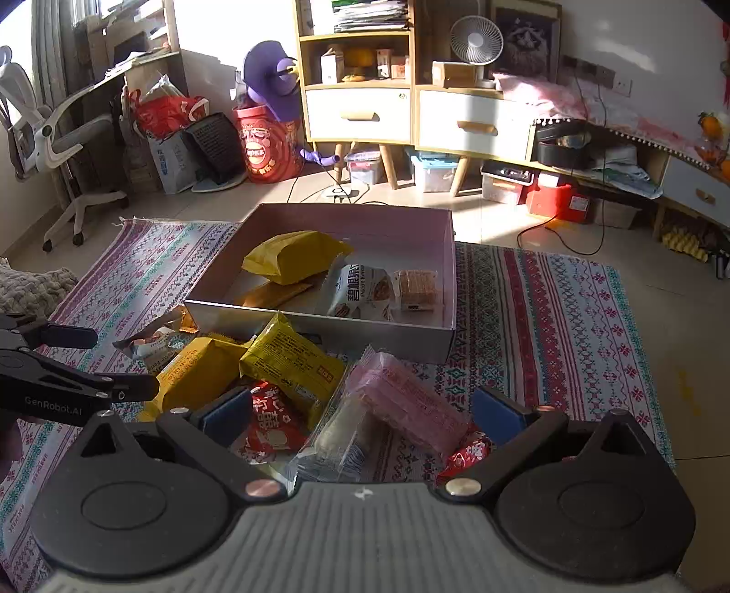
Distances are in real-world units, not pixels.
Euclidean distance the spot at (x=349, y=28) to the spot at (x=613, y=139) - 93.6 centimetres.
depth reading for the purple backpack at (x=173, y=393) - Can't see any purple backpack.
true distance the spot at (x=339, y=431) to the spot at (x=302, y=145) - 135.6 centimetres.
pink packet visible - Yes.
extra camera distance the spot at (x=391, y=161) compared to the puffy yellow packet at (x=297, y=257) - 81.5 centimetres.
